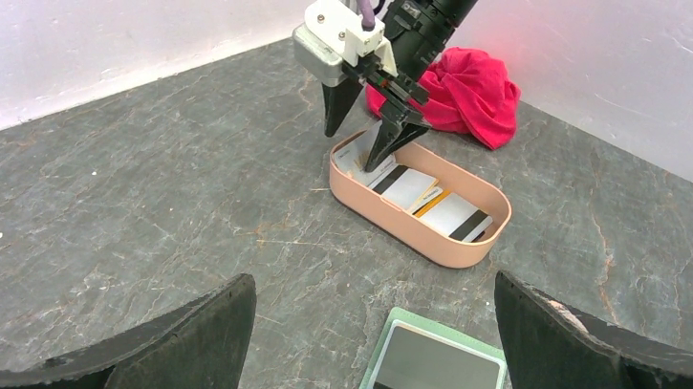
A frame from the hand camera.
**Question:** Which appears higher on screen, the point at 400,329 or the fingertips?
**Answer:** the fingertips

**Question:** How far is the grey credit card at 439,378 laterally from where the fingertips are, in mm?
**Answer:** right by 46

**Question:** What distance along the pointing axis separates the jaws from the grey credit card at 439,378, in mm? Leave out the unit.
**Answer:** 29

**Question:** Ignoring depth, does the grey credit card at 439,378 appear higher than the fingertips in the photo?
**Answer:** no

